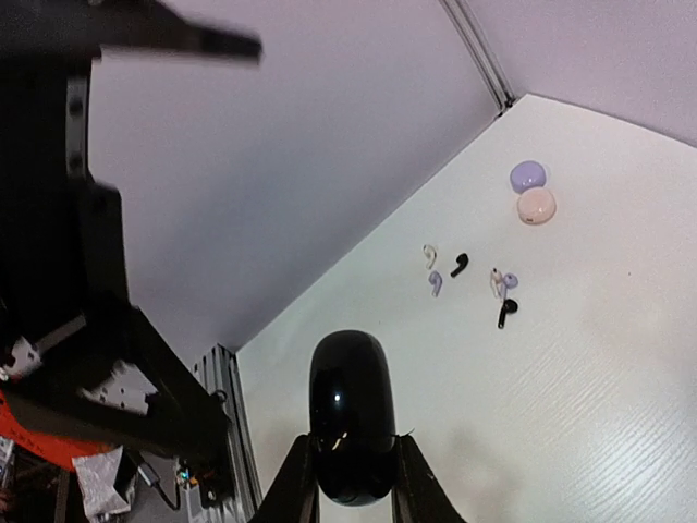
(1) Between the point at (36, 367) and the point at (173, 340), how far is it? (in metres) A rough figure will do. Just the number.
Solution: 0.62
(2) depth of the point at (172, 151)
(in metres) A rough figure will do. Just the number.
Solution: 0.49
(3) I need the actual distance from the point at (515, 64) to the point at (172, 151), not the on-screen one. (in metres) A rough figure will do. Just the number.
Solution: 0.57
